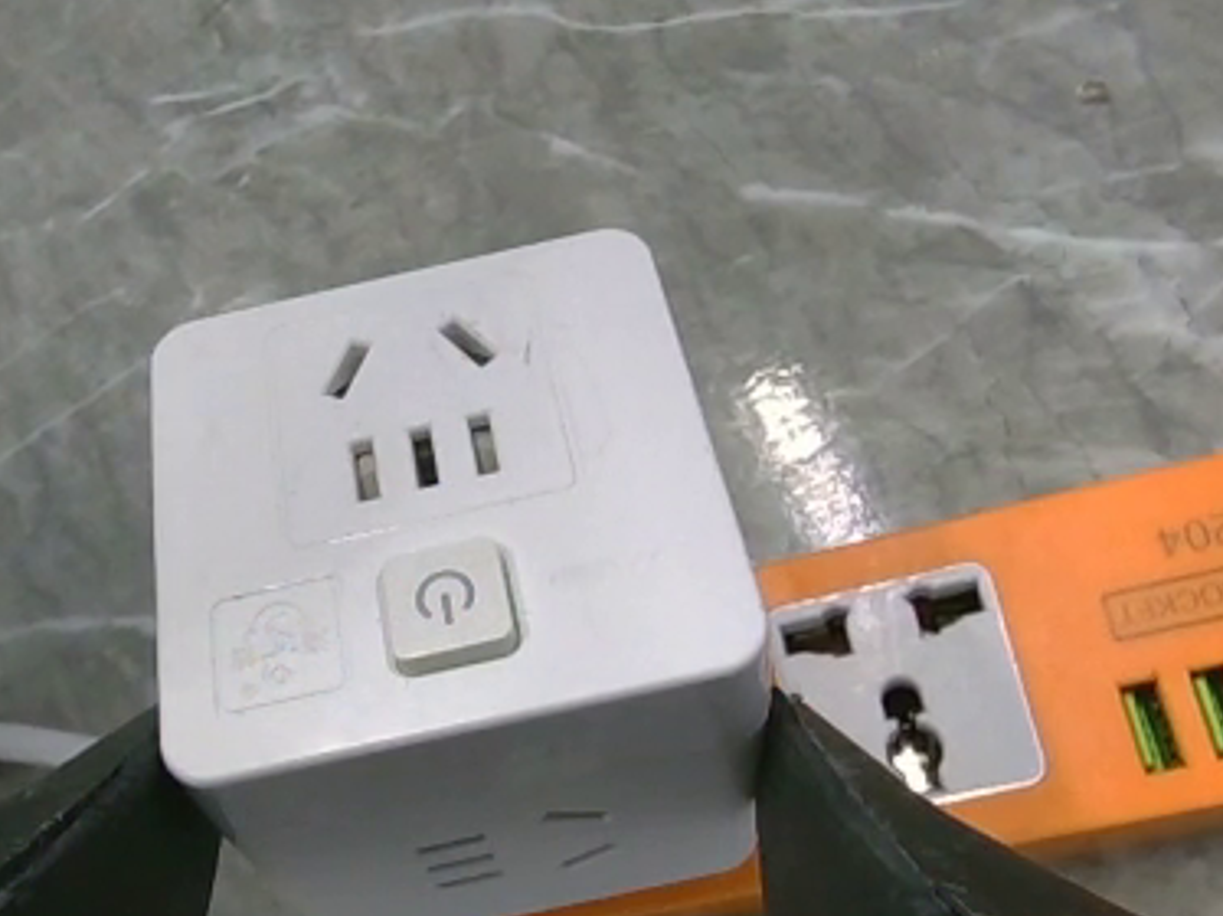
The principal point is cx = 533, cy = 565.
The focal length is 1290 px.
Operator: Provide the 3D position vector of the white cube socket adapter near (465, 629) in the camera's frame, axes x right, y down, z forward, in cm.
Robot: (-0.6, 0.6, 12.1)
